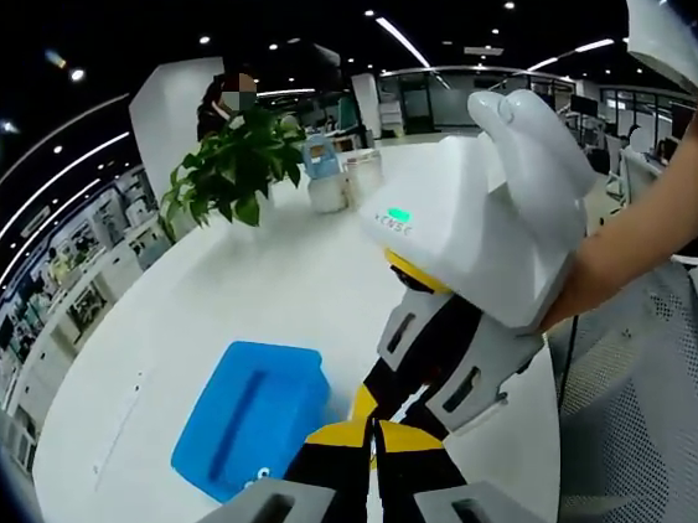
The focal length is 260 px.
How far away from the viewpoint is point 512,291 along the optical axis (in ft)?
0.217

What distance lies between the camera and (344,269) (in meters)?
0.442

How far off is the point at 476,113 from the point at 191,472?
0.327 m

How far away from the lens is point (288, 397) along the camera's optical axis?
256 mm

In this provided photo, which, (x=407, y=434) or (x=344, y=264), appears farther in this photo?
(x=344, y=264)

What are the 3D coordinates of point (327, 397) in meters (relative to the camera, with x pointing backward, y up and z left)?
(-0.245, -0.140, 0.024)

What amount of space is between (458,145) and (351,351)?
26.4cm

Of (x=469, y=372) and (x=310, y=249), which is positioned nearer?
(x=469, y=372)

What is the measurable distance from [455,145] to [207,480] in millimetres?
316

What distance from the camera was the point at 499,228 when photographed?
6.4 centimetres

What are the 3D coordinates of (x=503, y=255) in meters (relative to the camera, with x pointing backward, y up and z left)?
(-0.064, 0.003, -0.043)

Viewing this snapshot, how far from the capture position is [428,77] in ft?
13.717

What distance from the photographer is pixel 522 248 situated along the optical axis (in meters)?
0.065

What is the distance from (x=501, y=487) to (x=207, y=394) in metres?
0.294

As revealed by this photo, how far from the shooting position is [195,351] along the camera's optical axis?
356 mm

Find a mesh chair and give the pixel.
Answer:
(634,407)

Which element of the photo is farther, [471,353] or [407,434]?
[471,353]

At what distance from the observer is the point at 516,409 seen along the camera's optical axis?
17.8cm
